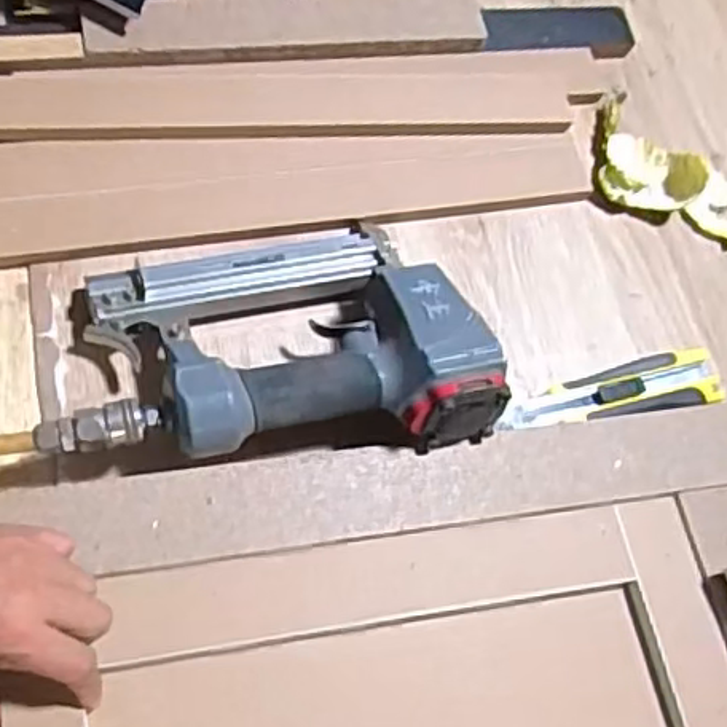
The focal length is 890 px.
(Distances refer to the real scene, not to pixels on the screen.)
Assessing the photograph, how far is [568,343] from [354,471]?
0.179 metres

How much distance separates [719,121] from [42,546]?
1.818 feet

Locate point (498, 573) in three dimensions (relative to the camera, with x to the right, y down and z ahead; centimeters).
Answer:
(7.2, 11.9, 51.2)

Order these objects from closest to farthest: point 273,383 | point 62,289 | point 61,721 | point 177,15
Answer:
point 61,721 < point 273,383 < point 62,289 < point 177,15

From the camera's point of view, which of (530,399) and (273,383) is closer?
(273,383)

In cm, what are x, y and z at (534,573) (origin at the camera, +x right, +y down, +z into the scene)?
(9.3, 12.0, 51.9)

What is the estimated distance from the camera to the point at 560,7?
2.306 ft

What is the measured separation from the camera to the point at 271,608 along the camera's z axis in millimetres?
473

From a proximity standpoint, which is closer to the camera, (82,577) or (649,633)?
(82,577)

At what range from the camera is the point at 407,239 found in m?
0.607

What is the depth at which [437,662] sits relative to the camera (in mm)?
508

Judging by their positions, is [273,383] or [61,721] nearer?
[61,721]

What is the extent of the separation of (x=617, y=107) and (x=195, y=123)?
30.1 centimetres

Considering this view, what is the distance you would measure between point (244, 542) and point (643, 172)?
1.253ft

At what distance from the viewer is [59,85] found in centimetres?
57.5

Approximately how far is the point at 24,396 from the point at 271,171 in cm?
21.9

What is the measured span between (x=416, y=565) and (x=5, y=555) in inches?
8.78

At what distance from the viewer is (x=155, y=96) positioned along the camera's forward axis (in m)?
0.577

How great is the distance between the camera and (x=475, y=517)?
0.517m

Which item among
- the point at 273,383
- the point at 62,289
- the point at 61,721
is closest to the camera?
the point at 61,721

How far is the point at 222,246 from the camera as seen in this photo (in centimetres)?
57.7

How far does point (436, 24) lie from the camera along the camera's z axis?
2.119 feet

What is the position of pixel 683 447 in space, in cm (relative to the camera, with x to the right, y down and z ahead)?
(18.4, 5.1, 56.2)
